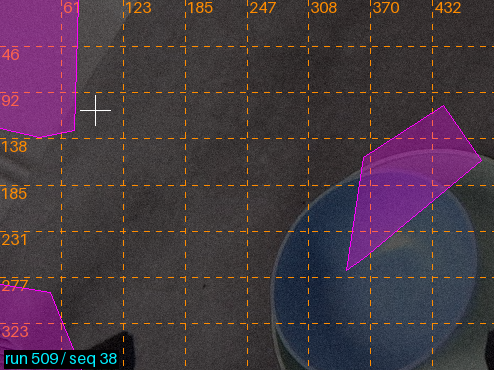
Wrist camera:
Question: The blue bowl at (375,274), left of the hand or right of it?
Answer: Right.

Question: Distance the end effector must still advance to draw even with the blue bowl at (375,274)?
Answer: About 20.6 centimeters.

